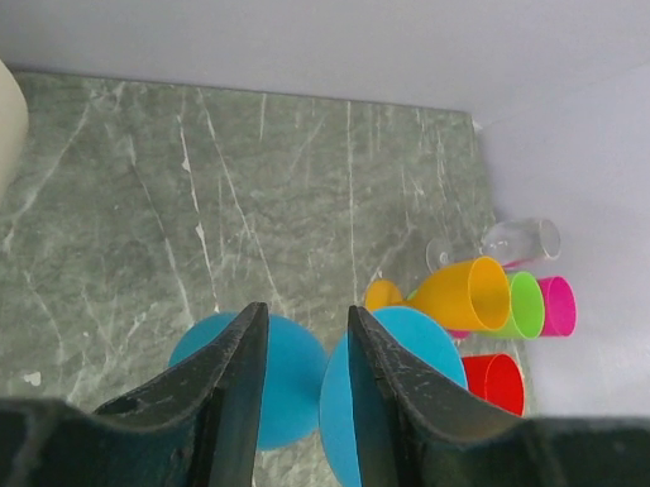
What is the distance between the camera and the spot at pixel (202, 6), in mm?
412 millimeters
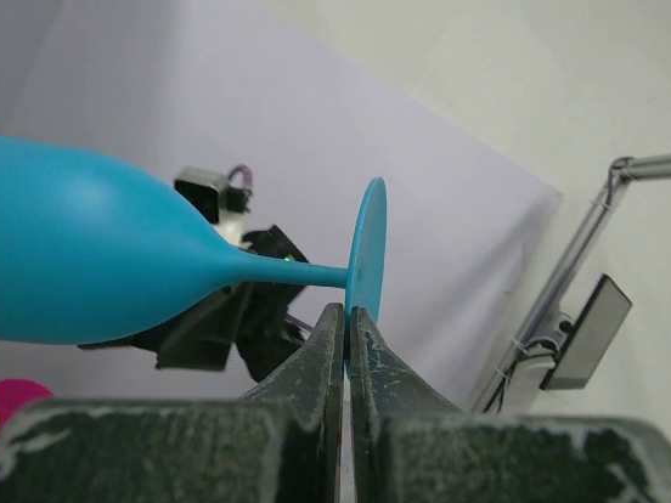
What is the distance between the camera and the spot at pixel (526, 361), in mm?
852 millimeters
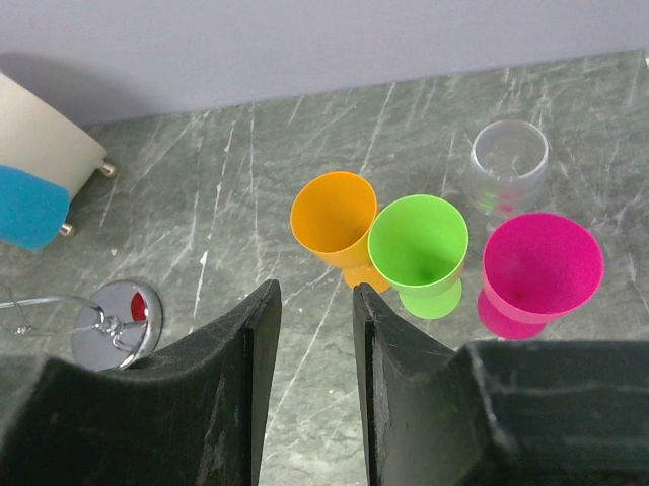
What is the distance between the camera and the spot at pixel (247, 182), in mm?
623 millimeters
